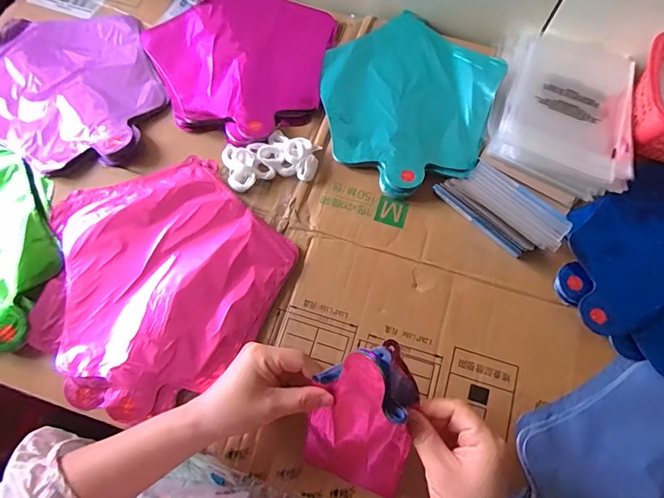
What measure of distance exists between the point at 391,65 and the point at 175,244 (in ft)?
1.141

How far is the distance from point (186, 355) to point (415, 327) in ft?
0.755

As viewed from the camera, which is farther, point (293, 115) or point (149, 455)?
point (293, 115)

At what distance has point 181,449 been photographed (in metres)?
0.336

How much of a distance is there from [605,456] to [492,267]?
199mm

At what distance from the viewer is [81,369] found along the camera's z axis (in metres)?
0.398

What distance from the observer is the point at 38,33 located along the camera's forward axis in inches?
22.34

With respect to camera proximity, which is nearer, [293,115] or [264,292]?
[264,292]

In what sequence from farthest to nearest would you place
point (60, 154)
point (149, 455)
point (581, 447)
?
1. point (60, 154)
2. point (581, 447)
3. point (149, 455)

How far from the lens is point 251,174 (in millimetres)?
475

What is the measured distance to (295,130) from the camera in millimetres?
505

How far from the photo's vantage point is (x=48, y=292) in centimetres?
43.0

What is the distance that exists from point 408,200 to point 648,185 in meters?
0.294

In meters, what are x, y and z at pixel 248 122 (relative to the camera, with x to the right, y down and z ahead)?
(-0.098, -0.149, 0.491)

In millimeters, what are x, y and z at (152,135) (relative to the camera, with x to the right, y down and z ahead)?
(-217, -137, 503)

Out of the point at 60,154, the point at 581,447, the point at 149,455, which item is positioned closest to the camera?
the point at 149,455

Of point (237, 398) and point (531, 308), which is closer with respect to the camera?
point (237, 398)

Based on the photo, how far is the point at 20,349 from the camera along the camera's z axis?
1.355 ft

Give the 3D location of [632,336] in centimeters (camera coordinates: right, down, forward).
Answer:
(30.0, 8.7, 41.5)

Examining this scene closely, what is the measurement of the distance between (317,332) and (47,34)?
21.57 inches

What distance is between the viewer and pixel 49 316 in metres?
0.420

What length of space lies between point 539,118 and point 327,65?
10.49 inches

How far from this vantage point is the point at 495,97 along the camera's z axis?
50.4cm
